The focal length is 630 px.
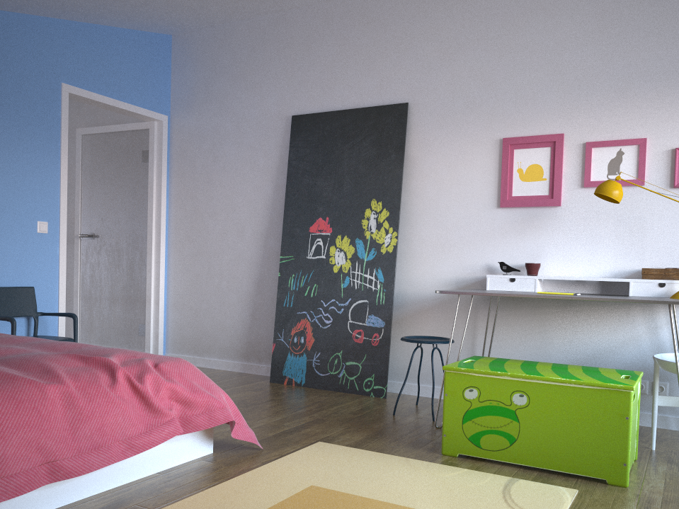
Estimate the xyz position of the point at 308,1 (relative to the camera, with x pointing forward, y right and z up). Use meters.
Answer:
(4.67, -0.23, 1.83)

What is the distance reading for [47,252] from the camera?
446cm

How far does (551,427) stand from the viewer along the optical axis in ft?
8.63

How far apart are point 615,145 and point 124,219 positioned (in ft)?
13.1

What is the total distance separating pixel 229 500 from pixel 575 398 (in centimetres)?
146

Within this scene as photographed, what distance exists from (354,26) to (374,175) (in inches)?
44.2

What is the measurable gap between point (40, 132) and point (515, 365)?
11.6 ft

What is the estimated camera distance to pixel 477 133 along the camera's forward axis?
415 cm

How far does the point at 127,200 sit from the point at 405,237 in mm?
2632

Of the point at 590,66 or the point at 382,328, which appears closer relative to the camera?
the point at 590,66

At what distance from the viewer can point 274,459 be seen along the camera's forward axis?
273 centimetres

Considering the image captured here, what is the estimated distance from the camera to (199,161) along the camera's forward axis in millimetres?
5329

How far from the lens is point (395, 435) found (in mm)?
3192

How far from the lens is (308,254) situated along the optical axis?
4.60 meters

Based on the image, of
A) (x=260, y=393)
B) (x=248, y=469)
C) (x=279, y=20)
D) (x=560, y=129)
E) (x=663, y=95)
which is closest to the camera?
(x=248, y=469)

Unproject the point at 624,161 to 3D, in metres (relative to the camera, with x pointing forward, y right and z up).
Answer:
(3.70, 1.66, 0.54)

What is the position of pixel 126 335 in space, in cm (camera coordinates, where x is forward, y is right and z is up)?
(551, -188, -71)

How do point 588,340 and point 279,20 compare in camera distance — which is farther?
point 279,20

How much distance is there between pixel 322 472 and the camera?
2.55 metres

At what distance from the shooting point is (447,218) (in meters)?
4.23

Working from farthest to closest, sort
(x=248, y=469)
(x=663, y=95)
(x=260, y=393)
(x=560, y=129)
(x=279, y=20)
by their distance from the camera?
(x=279, y=20) > (x=260, y=393) > (x=560, y=129) > (x=663, y=95) > (x=248, y=469)

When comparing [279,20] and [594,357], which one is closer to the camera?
[594,357]

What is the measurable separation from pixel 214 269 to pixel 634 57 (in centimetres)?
338
